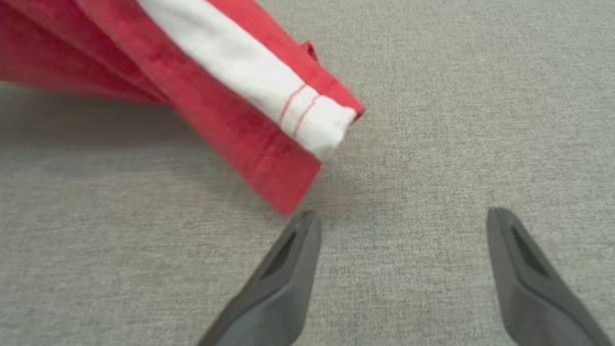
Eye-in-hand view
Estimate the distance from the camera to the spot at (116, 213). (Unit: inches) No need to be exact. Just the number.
7

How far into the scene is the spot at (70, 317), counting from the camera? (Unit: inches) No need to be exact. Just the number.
6

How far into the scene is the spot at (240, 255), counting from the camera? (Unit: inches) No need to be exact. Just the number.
6

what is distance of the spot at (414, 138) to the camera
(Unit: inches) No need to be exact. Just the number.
7

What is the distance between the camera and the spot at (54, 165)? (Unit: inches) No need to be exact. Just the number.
8

